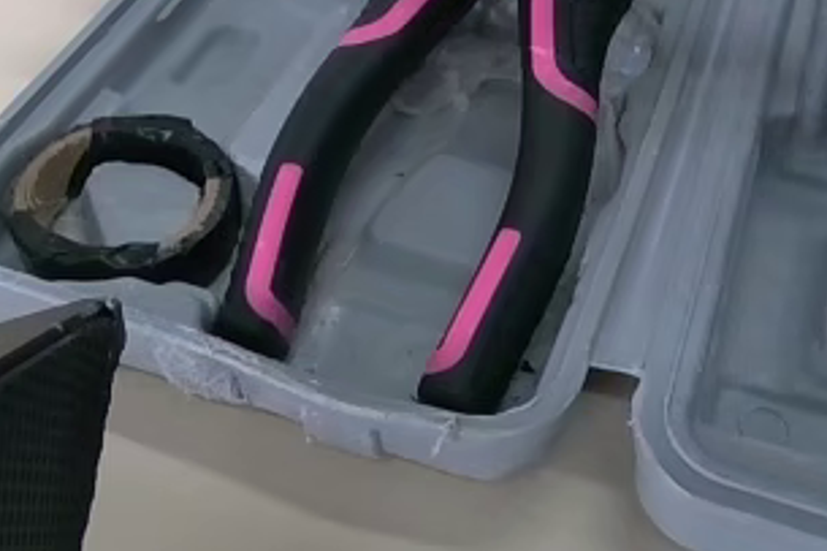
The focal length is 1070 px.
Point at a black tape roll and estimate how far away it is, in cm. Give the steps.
Location: (117, 139)
Opposite edges: (9, 193), (237, 201)
Apparent size = sqrt((237 - 9)^2 + (201 - 193)^2) = 228 px
Physical size: about 4.2 cm
Distance from the camera = focal length * physical size / apparent size = 1070 * 4.2 / 228 = 19.7 cm
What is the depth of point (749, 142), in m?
0.19
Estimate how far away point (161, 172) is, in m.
0.20
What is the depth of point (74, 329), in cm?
9.3
